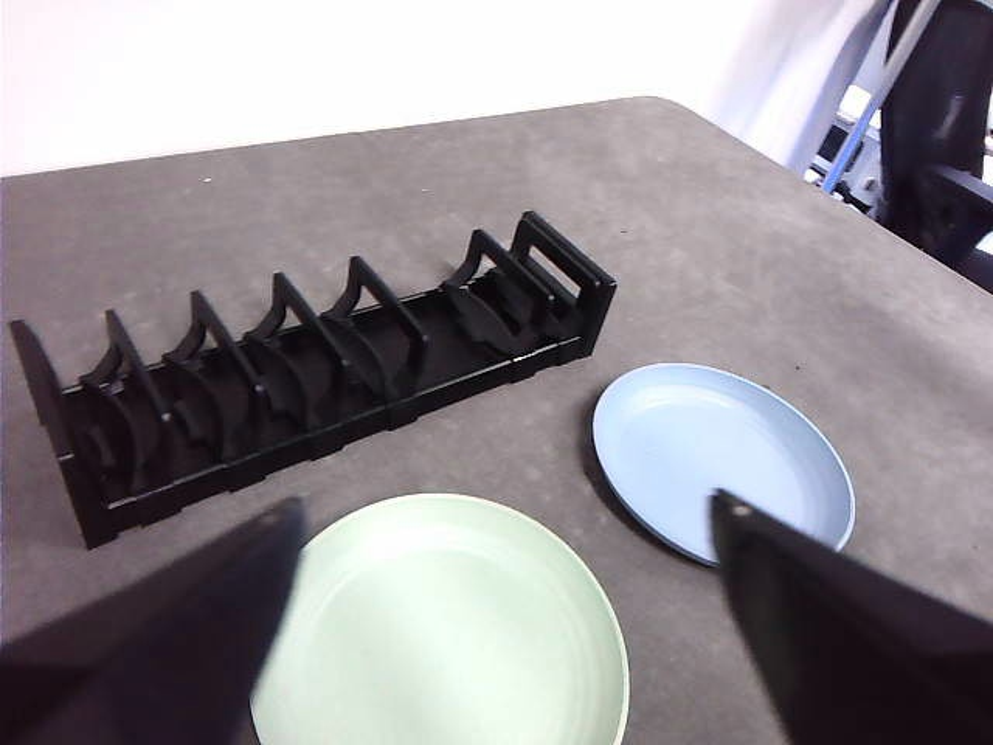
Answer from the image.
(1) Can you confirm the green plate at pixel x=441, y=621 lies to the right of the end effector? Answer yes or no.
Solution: no
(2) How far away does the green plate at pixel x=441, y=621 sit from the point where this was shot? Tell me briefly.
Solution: Close to 41.1 centimetres.
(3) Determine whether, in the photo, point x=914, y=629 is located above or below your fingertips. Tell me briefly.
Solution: Point x=914, y=629 appears below the fingertips in the photo.
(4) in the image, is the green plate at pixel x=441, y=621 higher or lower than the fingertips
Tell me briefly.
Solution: The green plate at pixel x=441, y=621 is lower in the image.
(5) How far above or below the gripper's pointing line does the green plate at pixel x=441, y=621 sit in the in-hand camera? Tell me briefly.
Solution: 20.8 centimetres down relative to the gripper axis.
